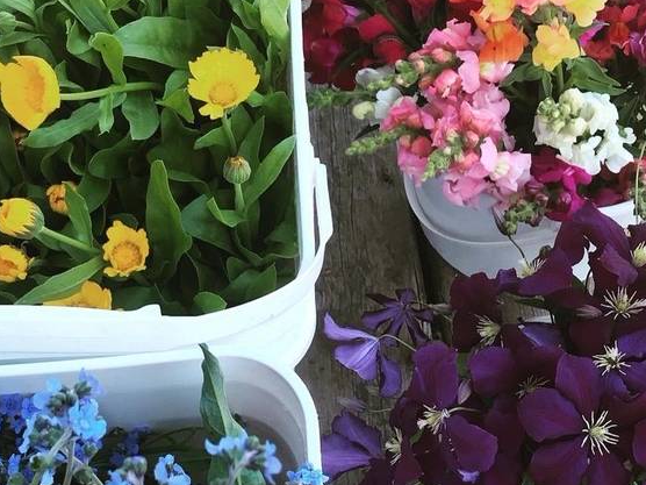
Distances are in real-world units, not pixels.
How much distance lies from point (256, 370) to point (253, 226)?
13 cm

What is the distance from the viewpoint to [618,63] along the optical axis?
713 mm

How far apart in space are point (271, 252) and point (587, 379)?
0.72ft

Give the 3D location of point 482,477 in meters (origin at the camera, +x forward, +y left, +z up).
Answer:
(0.55, -0.10, -0.14)

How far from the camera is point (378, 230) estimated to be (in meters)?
0.86

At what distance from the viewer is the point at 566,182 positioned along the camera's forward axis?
670mm

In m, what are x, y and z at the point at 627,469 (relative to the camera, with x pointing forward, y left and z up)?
(0.54, -0.18, -0.13)

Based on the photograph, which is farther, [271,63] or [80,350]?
[271,63]

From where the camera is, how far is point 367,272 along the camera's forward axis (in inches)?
33.1

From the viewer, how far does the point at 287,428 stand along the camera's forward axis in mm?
538

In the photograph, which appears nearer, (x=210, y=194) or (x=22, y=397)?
(x=22, y=397)

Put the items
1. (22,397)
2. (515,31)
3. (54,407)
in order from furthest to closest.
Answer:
1. (515,31)
2. (22,397)
3. (54,407)

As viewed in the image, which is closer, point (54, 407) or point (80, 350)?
point (54, 407)

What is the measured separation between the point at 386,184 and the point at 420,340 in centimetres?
24

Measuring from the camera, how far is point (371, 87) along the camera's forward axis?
2.07ft

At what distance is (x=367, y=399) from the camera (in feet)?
2.60

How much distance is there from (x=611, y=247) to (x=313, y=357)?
316mm

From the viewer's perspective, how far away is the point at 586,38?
669mm

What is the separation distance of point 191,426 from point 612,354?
0.84ft

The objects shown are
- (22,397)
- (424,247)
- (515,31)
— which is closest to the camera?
(22,397)

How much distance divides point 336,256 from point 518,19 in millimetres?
300

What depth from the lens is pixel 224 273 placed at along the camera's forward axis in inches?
25.3

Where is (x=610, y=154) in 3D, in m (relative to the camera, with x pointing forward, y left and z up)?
(0.64, -0.20, 0.06)
